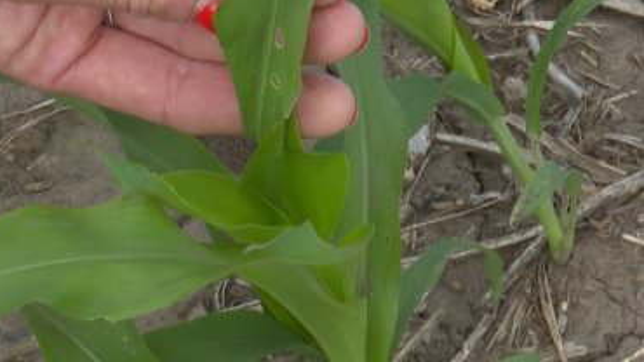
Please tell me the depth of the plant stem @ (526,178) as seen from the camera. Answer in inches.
roughly 26.5 in
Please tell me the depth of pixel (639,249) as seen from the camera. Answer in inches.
roughly 27.4 in
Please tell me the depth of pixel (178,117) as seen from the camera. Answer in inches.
roughly 24.4 in
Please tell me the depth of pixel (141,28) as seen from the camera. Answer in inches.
roughly 25.1 in
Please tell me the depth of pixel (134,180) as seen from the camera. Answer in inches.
roughly 20.8 in
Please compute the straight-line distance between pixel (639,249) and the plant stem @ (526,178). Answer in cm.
roughly 5.4 cm
